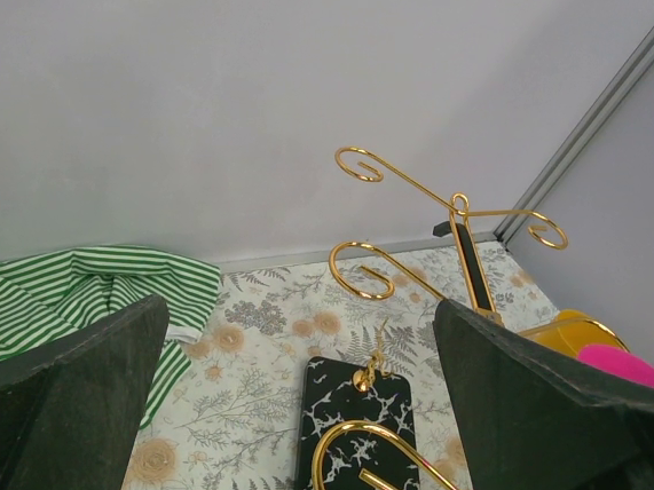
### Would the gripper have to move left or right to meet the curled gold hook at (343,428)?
That's right.

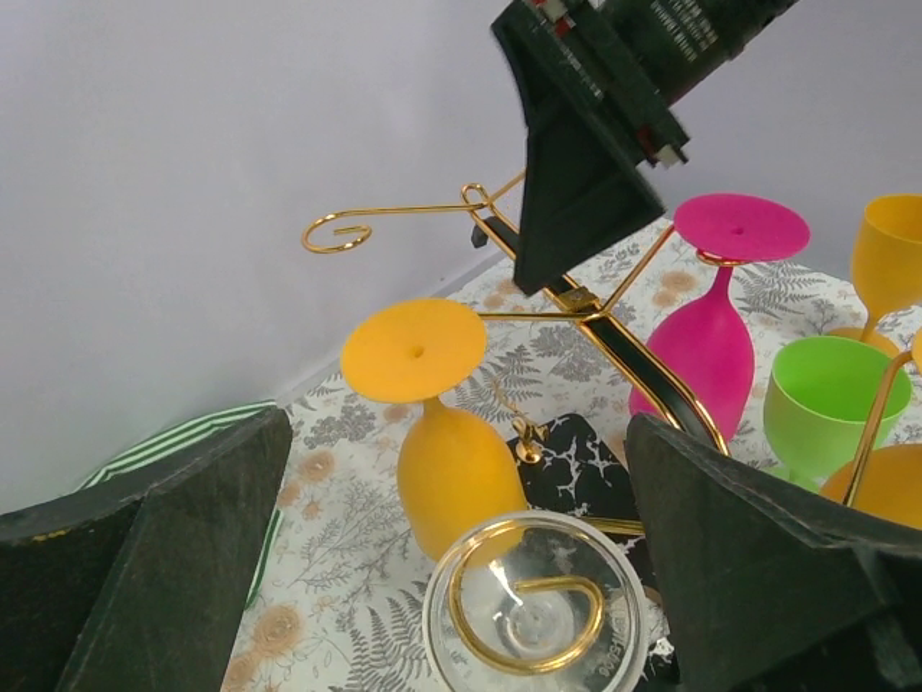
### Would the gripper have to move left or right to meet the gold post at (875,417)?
That's right.

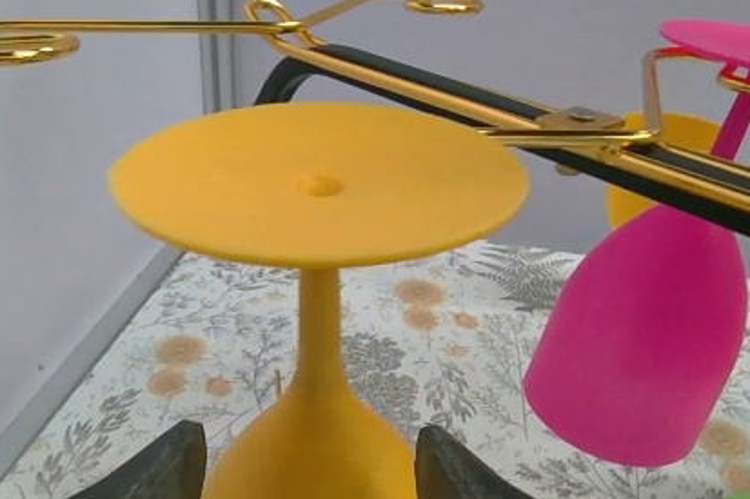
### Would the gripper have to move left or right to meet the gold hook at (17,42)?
That's left.

